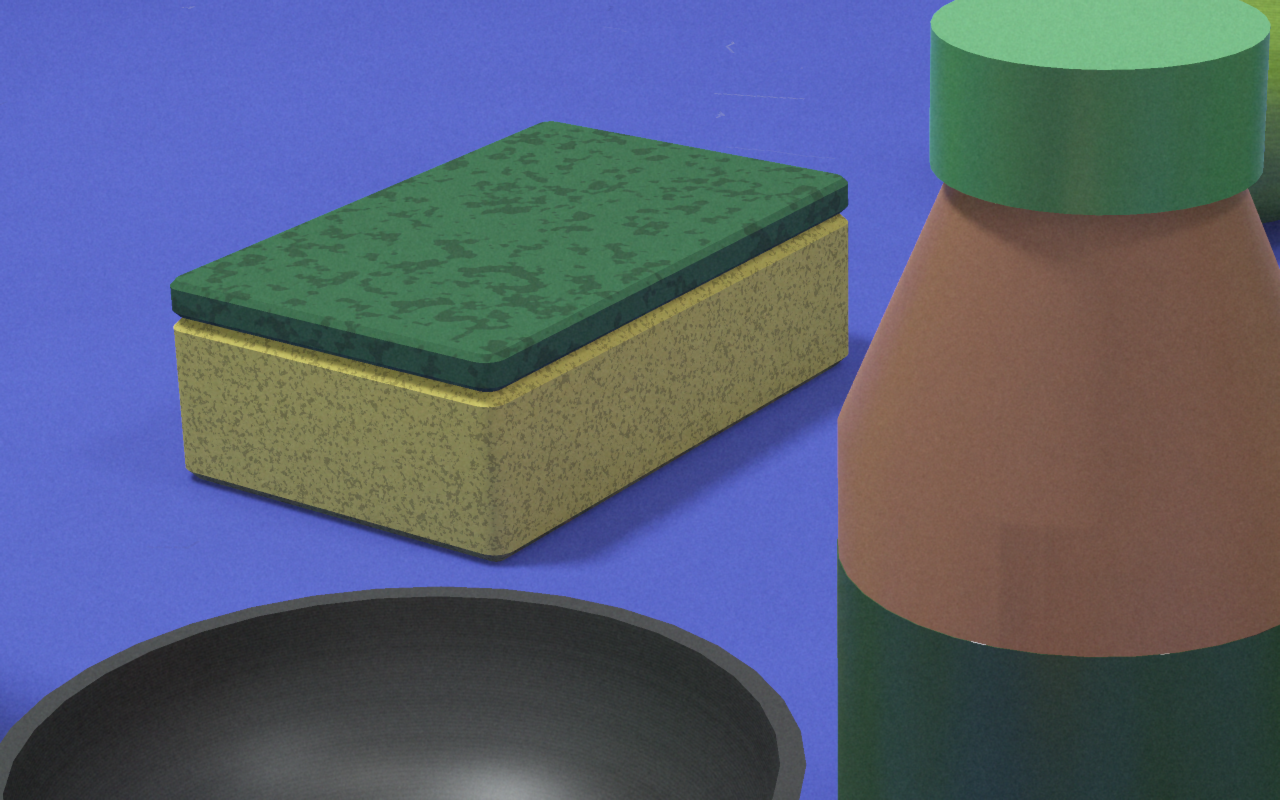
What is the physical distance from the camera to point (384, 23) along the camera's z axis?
0.773m

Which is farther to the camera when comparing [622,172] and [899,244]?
[899,244]

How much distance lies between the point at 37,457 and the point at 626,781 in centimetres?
16.6

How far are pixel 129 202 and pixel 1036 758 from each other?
39.4cm

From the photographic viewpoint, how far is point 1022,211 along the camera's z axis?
0.282m

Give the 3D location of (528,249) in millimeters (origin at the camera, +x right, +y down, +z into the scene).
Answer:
(-18, -24, 514)

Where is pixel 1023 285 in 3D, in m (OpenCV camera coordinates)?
(0.034, -0.010, 0.281)

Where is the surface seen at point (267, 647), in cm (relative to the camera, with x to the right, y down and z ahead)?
(-4.7, 3.1, 40.8)

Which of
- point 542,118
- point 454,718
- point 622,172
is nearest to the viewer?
point 454,718

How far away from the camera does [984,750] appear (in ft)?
0.953

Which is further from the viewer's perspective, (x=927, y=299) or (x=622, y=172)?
(x=622, y=172)

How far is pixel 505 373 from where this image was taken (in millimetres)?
473

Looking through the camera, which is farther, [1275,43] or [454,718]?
[1275,43]

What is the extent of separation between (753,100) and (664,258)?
203mm

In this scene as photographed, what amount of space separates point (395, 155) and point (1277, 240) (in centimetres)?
18.5

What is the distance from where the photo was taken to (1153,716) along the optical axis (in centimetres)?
28.6

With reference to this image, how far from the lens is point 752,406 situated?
533mm

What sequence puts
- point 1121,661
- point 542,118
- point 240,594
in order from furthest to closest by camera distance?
point 542,118
point 240,594
point 1121,661

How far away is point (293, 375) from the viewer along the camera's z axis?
49.5cm

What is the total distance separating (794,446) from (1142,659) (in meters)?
0.241

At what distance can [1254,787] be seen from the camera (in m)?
0.293

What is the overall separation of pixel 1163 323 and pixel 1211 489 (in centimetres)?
1.5

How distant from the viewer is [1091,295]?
0.279 meters
